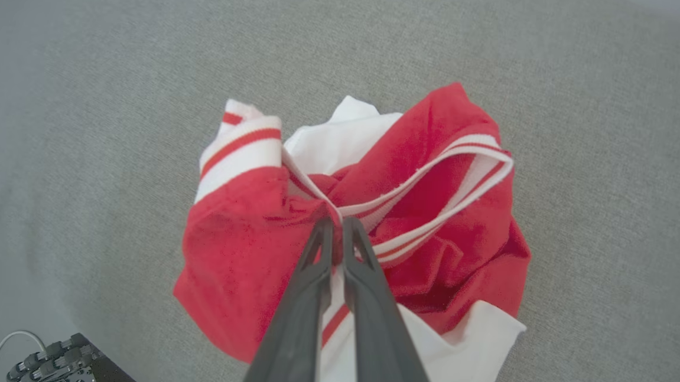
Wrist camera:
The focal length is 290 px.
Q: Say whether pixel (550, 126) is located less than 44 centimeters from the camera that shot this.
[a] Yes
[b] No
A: a
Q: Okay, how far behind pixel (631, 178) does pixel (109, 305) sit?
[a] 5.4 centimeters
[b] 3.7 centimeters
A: a
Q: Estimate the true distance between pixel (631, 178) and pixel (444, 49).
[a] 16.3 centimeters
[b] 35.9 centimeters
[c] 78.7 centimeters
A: a
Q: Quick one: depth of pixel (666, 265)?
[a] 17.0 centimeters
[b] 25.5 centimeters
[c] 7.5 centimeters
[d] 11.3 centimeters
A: a
